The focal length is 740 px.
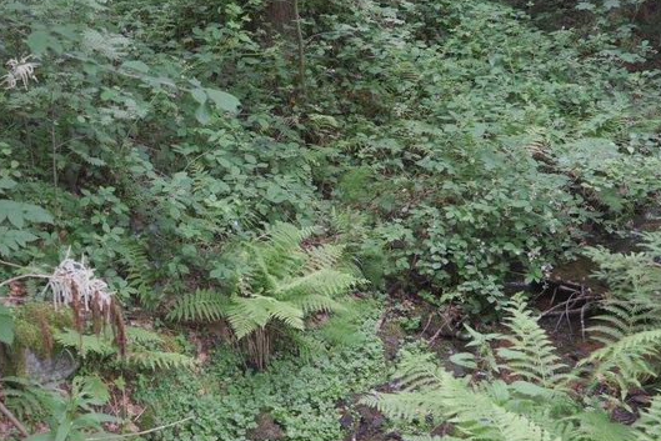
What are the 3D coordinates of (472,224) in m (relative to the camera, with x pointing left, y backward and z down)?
(-1.17, -6.44, 0.04)

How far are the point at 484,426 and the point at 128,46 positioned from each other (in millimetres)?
3312

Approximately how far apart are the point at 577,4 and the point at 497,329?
4688 mm

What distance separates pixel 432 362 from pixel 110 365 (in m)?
2.36

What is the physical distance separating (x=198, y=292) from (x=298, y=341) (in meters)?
0.85

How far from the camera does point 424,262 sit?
20.7 ft

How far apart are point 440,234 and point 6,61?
12.0 feet

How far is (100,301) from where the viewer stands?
3221 mm

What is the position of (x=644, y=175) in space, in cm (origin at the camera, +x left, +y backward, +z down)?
(-263, -672, -37)

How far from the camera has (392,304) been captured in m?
6.24

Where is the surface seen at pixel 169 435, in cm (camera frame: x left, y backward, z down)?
(105, -465, 139)

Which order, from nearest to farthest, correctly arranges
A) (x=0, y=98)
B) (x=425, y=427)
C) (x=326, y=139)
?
(x=0, y=98) < (x=425, y=427) < (x=326, y=139)

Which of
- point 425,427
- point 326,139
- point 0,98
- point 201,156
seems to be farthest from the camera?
point 326,139

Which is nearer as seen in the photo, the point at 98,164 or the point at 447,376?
the point at 447,376

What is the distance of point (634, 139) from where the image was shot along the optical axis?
7338 millimetres

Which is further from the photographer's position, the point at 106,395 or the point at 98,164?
the point at 98,164

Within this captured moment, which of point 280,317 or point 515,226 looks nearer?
point 280,317

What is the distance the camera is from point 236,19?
7.25 meters

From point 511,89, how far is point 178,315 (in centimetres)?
446

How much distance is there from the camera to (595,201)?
23.0 feet

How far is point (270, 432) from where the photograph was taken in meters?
5.01

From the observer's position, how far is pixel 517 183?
259 inches

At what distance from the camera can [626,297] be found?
18.9 ft
